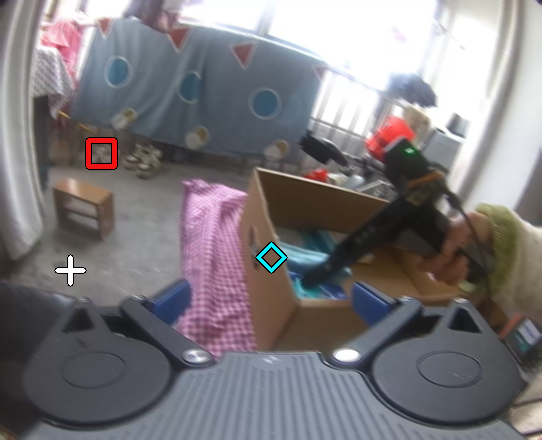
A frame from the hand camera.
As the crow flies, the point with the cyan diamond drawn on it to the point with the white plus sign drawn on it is 880 mm.
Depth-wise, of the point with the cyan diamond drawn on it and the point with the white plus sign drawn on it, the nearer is the point with the cyan diamond drawn on it.
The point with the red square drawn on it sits 1360 mm from the camera.
